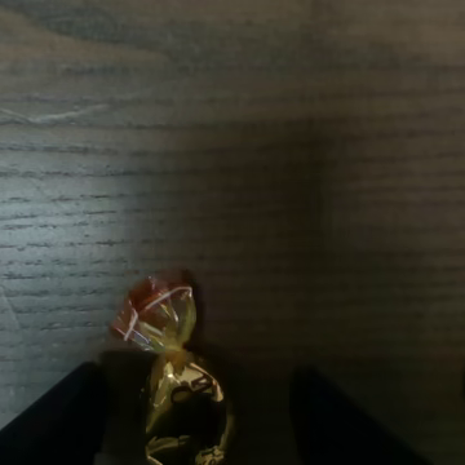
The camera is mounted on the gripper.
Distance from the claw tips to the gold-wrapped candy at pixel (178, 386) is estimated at 0.014m.
